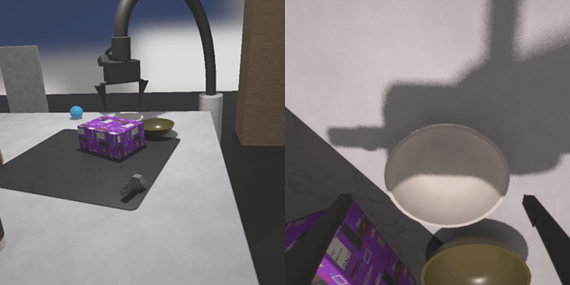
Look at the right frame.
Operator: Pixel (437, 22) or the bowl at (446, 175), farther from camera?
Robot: bowl at (446, 175)
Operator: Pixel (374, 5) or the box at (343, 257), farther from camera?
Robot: box at (343, 257)
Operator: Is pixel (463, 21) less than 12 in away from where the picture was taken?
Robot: Yes
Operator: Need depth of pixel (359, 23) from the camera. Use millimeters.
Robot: 160
